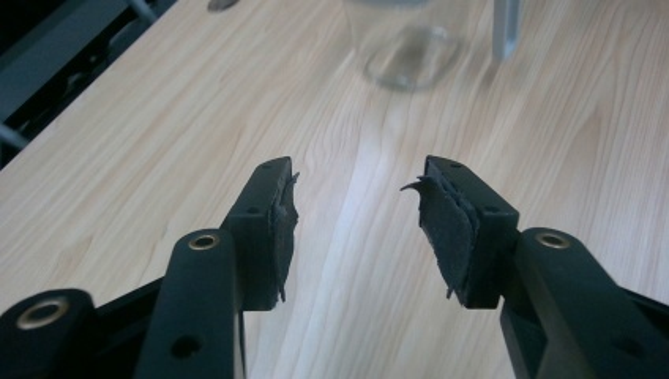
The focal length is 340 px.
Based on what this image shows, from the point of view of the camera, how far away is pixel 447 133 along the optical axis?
0.225 meters

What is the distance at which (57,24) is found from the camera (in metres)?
1.313

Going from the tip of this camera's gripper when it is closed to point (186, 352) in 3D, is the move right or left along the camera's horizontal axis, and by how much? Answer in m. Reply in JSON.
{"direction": "left", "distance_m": 0.033}

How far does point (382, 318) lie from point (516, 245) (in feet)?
0.380

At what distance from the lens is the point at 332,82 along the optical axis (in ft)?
0.920

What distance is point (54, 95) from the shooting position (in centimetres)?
138.7

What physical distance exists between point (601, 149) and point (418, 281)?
5.07 inches

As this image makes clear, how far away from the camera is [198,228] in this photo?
0.240 meters

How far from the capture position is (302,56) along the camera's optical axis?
0.311 meters

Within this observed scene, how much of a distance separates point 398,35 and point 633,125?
177mm

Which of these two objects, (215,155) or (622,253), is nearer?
(622,253)

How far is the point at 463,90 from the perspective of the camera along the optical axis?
9.43 inches

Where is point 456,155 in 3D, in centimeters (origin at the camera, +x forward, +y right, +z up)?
(21.4, 7.8, 2.1)

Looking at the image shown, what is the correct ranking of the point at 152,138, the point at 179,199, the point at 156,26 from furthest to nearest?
1. the point at 156,26
2. the point at 152,138
3. the point at 179,199

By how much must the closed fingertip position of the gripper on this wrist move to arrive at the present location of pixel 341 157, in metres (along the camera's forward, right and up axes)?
(0.126, -0.005, 0.029)

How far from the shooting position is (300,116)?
0.270 metres

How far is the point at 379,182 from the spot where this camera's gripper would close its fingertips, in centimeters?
10.9

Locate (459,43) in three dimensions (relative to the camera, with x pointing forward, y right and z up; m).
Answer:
(0.265, 0.099, 0.114)

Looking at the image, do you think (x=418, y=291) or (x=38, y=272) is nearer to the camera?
(x=418, y=291)

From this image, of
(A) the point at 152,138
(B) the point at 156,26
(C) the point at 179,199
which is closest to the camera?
(C) the point at 179,199

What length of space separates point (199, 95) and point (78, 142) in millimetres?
134

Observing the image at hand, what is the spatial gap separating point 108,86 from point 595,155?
17.73 inches

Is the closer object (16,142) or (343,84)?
(343,84)

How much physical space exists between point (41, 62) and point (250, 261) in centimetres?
172.3

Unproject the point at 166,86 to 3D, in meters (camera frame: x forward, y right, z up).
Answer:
(0.345, -0.169, 0.104)

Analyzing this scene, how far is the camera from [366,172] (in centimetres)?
22.6

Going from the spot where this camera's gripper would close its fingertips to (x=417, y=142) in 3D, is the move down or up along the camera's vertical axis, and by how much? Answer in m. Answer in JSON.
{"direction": "up", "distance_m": 0.037}
